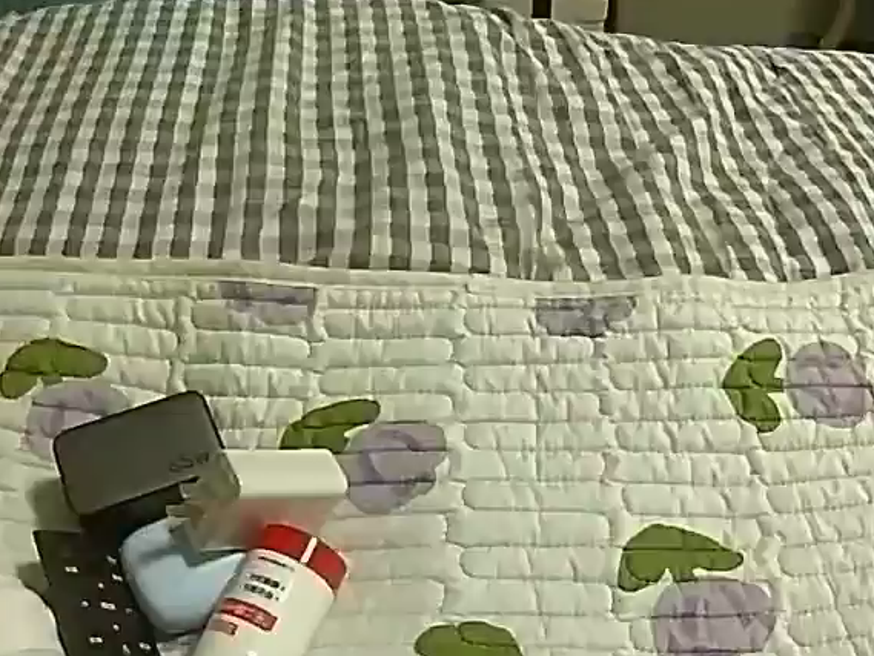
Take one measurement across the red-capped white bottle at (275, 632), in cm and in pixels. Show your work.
Actual span ~ 3.5 cm
Opposite edges: (220, 601), (307, 650)
Span in pixels = sqrt((307 - 220)**2 + (650 - 601)**2) = 100 px
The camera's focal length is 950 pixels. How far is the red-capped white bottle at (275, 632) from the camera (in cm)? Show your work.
Depth = focal length * actual span / span in pixels = 950 * 3.5 / 100 = 33.2 cm
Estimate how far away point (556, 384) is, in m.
0.40
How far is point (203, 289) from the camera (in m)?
0.43
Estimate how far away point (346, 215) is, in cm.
45.6
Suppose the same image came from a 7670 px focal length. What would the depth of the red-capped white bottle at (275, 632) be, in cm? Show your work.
Depth = focal length * actual span / span in pixels = 7670 * 3.5 / 100 = 268.4 cm
